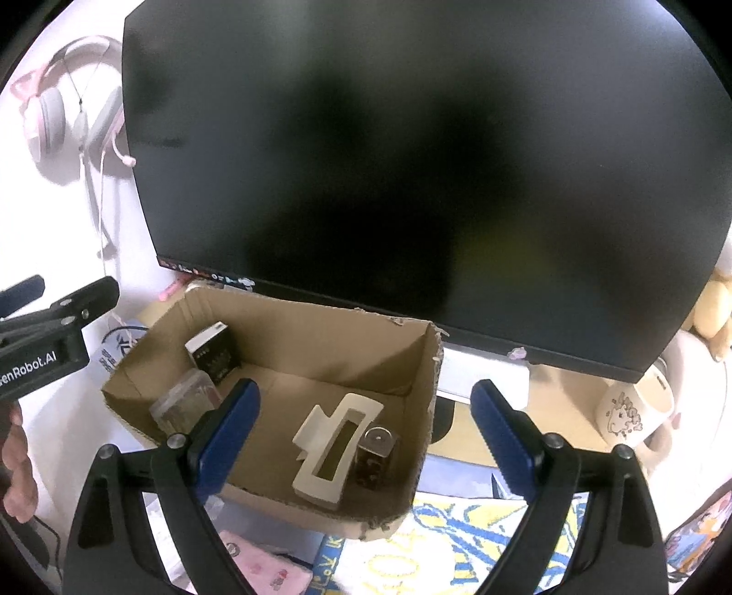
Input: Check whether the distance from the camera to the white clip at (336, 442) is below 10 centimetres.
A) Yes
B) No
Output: B
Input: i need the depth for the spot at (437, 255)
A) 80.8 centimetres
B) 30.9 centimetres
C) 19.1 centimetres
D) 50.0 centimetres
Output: C
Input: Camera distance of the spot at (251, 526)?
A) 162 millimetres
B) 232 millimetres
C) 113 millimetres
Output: A
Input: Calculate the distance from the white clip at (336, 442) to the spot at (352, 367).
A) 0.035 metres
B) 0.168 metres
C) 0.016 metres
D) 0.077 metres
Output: D
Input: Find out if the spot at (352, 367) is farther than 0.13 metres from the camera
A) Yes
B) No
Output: A
